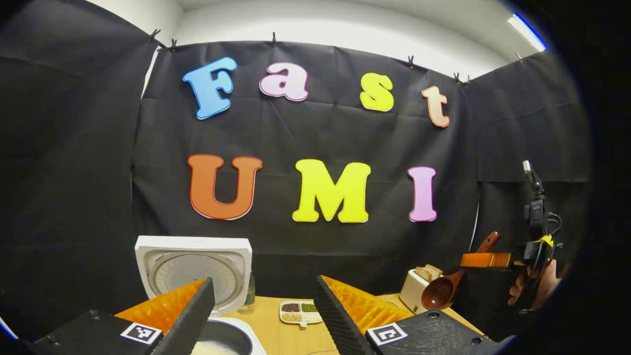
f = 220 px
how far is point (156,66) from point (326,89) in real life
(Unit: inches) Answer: 33.6 inches.
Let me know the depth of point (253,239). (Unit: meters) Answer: 0.825 meters.
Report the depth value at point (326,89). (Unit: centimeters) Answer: 91.6 centimeters.
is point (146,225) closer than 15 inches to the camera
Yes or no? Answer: No.
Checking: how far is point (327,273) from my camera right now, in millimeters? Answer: 856 millimeters.
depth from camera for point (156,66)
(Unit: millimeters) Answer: 731 millimeters.
